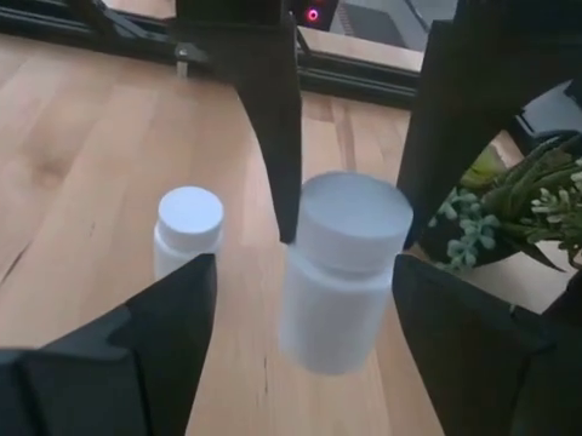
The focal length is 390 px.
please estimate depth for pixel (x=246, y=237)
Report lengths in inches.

Pixel (x=246, y=237) sits about 11.8 inches away.

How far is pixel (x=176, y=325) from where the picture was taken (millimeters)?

Maybe 72 millimeters.

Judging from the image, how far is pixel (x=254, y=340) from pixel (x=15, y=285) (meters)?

Somewhere around 0.151 meters.

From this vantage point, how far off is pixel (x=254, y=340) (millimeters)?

246 millimeters from the camera.

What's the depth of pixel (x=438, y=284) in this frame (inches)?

About 3.4 inches.

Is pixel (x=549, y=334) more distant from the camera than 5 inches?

nope

